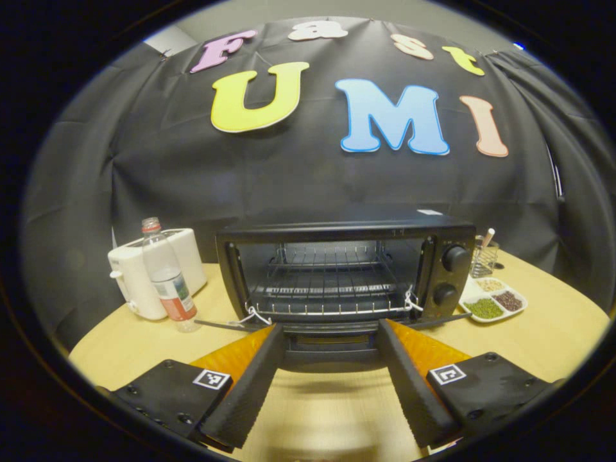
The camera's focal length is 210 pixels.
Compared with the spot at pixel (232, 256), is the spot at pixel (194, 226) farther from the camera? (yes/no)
Yes
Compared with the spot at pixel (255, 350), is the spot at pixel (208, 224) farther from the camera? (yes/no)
Yes
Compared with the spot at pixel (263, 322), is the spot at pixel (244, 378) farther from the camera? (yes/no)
No
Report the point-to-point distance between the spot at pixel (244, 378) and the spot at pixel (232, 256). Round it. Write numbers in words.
Twenty-one centimetres
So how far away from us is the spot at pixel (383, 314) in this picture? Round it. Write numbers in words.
Twenty-eight centimetres
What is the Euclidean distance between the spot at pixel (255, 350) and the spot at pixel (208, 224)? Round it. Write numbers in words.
Fifty-nine centimetres
